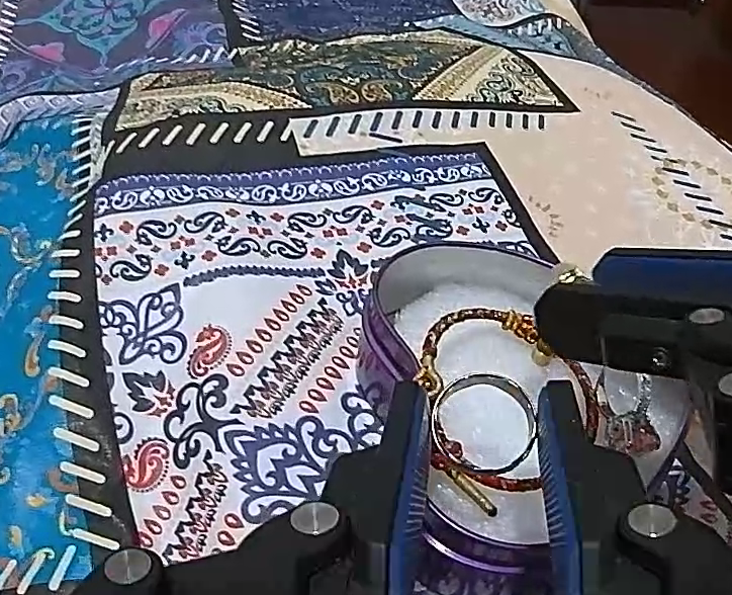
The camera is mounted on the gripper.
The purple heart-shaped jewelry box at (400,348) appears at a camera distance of 0.16m.
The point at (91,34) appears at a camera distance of 0.40m.
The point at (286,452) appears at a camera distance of 0.17m.
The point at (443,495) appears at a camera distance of 0.14m.
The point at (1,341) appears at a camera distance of 0.19m.
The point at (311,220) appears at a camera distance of 0.23m.
